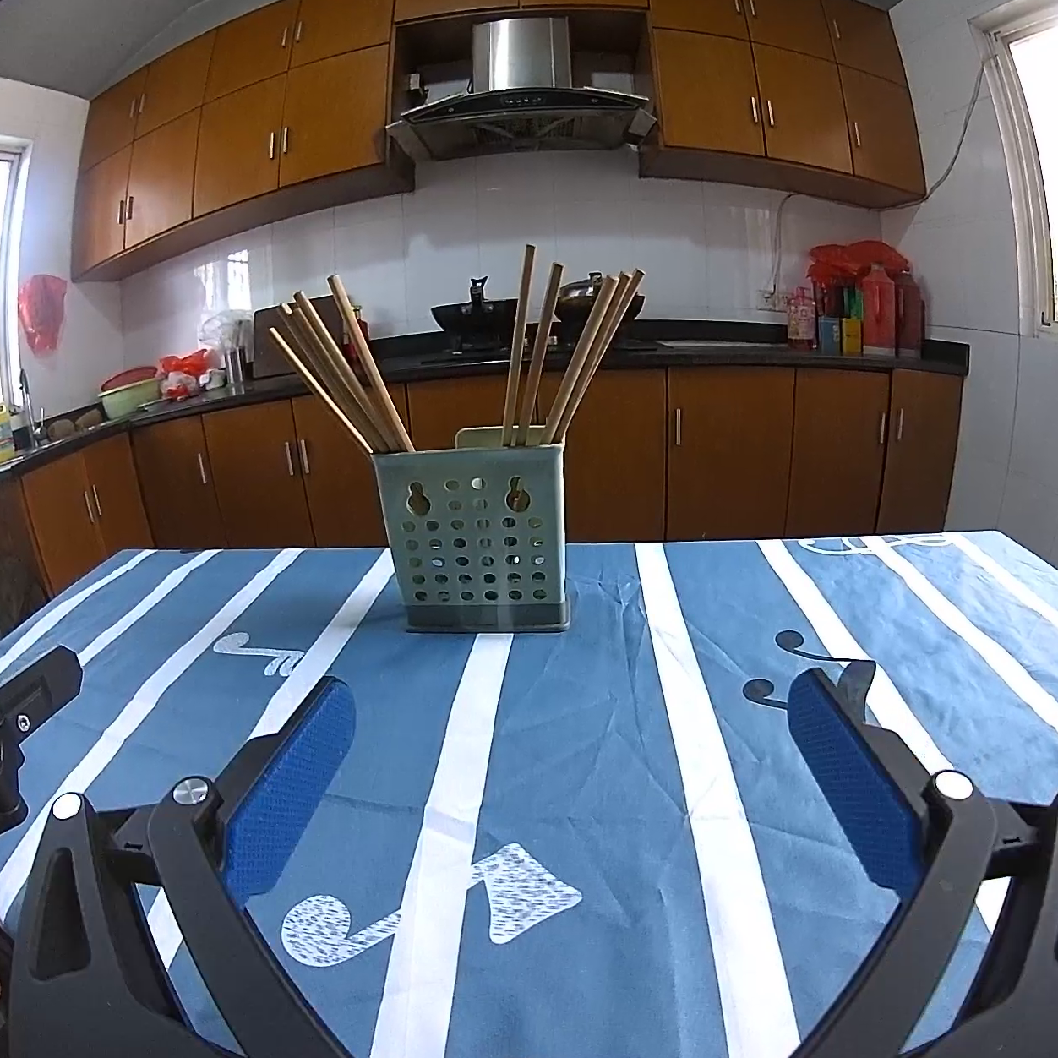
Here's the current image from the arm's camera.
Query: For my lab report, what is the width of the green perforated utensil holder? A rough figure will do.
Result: approximately 5 inches
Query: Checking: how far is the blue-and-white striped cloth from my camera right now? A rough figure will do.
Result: approximately 8 inches
